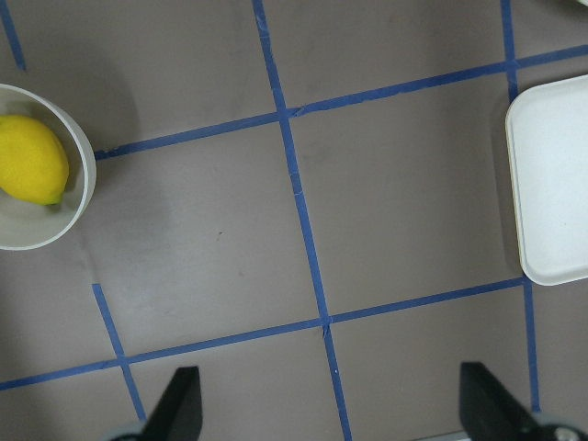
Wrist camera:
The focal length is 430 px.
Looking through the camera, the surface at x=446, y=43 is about 42.5 cm away.
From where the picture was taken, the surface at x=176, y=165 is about 45.1 cm away.
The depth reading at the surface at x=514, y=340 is 50.9 cm.
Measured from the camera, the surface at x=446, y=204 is 46.6 cm away.
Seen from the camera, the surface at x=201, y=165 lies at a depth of 45.1 cm.
